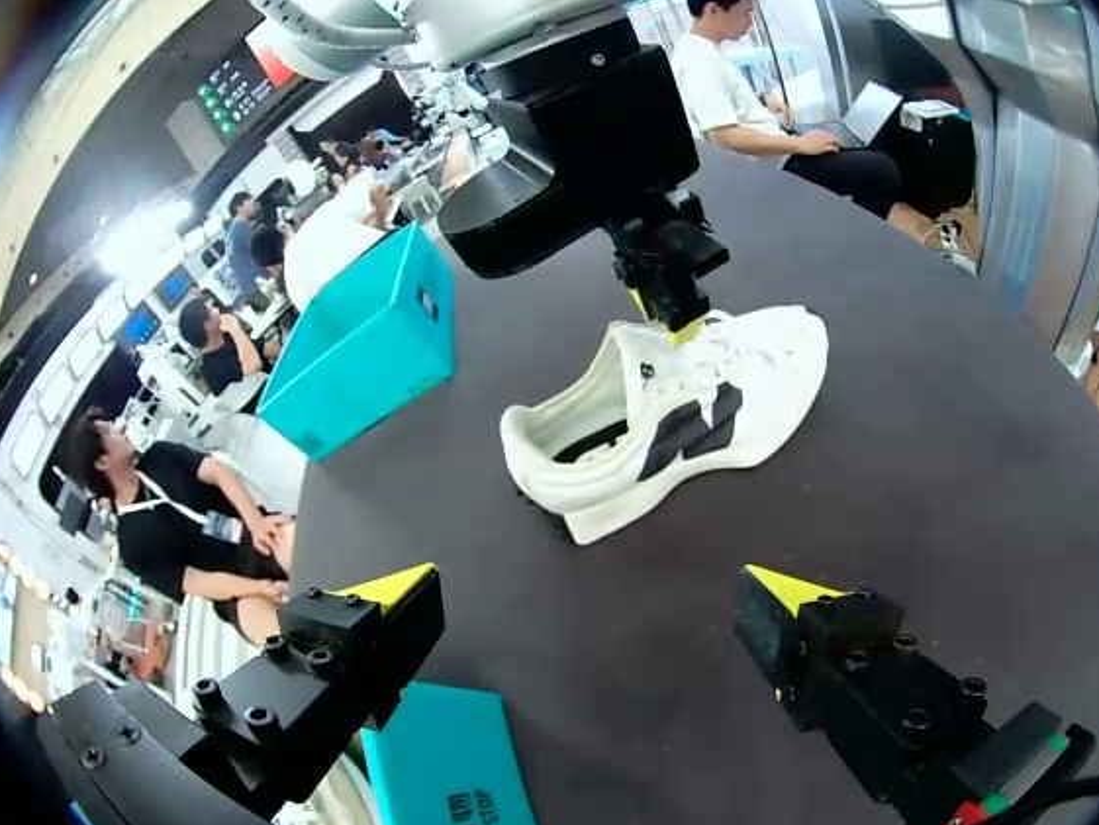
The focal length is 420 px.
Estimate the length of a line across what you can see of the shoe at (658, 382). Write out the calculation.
Actual size ≈ 12.7 cm
Opposite edges: (631, 324), (702, 473)
Size in pixels = √((702 − 631)² + (473 − 324)²) = 165 px
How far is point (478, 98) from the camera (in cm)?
256.2
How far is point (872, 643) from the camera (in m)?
0.056
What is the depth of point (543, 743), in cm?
23.8
